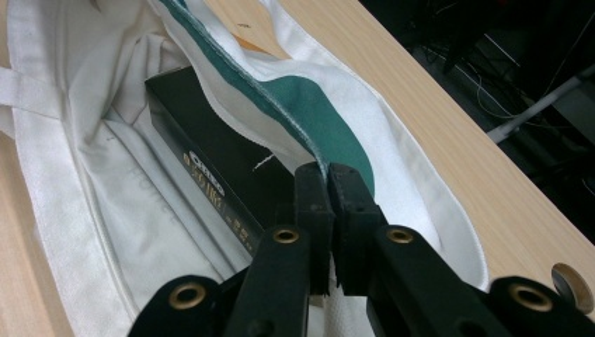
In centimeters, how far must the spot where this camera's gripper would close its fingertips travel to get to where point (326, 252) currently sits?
3.7

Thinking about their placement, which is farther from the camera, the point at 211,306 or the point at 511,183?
the point at 511,183

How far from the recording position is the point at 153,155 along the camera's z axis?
0.779 ft

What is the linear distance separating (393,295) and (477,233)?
30.1cm

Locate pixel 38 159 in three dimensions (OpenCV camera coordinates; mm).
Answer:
(-158, -5, 185)

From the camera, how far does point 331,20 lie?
42.7 centimetres

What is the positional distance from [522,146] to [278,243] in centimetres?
185.0

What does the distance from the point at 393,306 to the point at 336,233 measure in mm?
23

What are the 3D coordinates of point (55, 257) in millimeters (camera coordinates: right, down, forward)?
(-132, 49, 165)

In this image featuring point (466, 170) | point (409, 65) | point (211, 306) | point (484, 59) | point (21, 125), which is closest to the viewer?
point (211, 306)

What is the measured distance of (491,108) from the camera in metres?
1.64

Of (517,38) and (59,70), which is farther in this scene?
(517,38)

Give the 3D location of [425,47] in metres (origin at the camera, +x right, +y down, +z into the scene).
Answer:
(0.750, -0.705, 1.766)

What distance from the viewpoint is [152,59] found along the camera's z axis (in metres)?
0.25

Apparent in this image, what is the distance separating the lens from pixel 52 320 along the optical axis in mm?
176

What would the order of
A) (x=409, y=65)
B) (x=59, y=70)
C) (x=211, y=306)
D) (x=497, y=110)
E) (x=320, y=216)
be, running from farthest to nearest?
(x=497, y=110)
(x=409, y=65)
(x=59, y=70)
(x=320, y=216)
(x=211, y=306)

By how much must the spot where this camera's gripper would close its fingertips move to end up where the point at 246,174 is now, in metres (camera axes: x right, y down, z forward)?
(-0.042, -0.002, 0.088)

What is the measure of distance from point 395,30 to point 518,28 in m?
0.74

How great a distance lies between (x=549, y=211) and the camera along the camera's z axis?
1.183ft

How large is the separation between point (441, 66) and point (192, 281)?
1.94m

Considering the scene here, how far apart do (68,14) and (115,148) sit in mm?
112

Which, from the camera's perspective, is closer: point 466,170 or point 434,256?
point 434,256

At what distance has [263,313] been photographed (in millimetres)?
50

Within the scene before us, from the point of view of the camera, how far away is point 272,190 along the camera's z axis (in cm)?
20.1

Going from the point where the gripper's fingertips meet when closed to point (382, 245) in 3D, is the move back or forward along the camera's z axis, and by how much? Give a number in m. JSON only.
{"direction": "back", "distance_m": 0.044}

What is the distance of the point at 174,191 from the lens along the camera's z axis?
0.738 feet

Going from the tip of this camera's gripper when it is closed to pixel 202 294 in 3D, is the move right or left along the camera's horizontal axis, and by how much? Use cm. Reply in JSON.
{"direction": "left", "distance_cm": 2.7}
